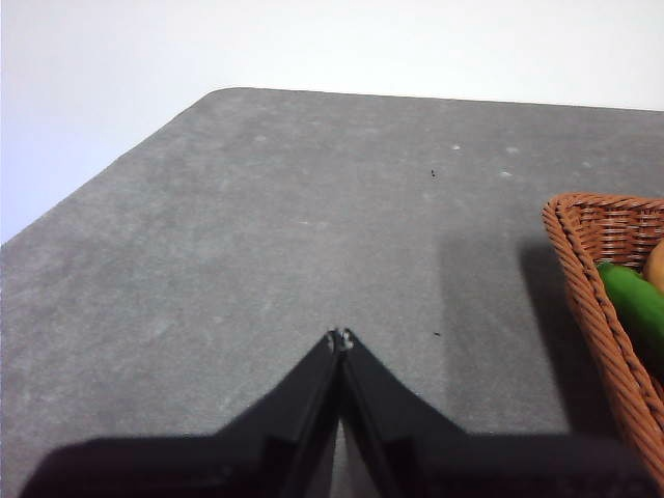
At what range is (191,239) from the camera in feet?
1.263

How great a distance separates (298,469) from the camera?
0.246 ft

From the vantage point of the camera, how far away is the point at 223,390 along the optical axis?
0.262 m

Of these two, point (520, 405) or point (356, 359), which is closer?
point (356, 359)

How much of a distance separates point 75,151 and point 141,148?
1.261ft

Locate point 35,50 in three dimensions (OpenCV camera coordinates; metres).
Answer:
(-0.477, -0.314, 0.740)

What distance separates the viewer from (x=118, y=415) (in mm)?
248

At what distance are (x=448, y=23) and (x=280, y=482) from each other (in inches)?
27.73

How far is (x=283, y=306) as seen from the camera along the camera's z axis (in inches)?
12.60

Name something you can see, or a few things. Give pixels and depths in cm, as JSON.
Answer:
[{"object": "wicker basket", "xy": [598, 280], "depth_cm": 24.4}, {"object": "green vegetable", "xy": [632, 302], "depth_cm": 26.8}]

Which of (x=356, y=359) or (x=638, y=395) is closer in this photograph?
(x=356, y=359)

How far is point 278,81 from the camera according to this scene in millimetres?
726

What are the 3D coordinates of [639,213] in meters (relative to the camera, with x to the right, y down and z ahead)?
(0.202, -0.025, 0.320)

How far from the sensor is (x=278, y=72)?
2.357ft

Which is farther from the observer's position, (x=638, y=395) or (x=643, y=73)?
(x=643, y=73)

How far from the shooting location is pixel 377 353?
0.287m

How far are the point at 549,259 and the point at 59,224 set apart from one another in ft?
1.318

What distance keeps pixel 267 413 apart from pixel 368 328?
222 millimetres
